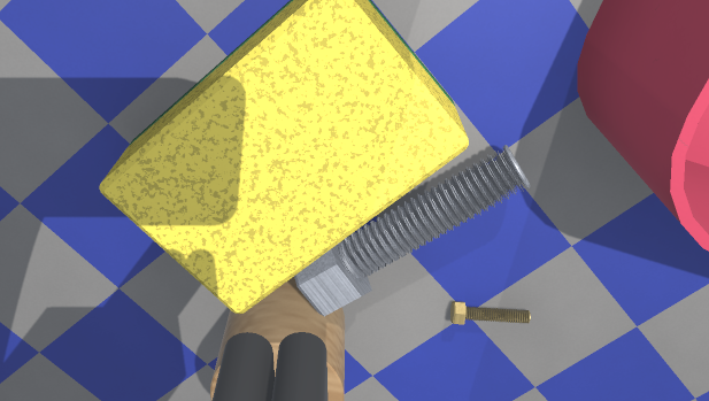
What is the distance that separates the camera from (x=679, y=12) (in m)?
0.17

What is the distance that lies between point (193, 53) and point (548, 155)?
0.12 m

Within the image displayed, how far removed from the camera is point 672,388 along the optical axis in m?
0.28

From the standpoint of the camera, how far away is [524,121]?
231 millimetres

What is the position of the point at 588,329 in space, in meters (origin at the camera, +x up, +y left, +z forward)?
(-0.048, -0.087, 0.267)

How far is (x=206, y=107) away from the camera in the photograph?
191 millimetres

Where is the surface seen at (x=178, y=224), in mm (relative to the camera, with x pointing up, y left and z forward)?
(-7, 51, 206)

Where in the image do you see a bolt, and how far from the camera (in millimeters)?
[406,231], 229 millimeters

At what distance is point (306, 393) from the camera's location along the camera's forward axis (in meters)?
0.09

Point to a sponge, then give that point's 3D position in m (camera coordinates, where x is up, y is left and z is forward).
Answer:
(287, 144), at (0.015, 0.018, 0.195)

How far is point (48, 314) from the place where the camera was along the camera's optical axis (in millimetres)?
263

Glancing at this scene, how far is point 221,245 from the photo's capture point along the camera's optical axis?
210 mm

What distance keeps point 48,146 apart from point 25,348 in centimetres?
8.6

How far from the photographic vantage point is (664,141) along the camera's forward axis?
0.16 metres

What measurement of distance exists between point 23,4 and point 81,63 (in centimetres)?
2.3

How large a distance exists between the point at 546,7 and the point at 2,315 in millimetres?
218
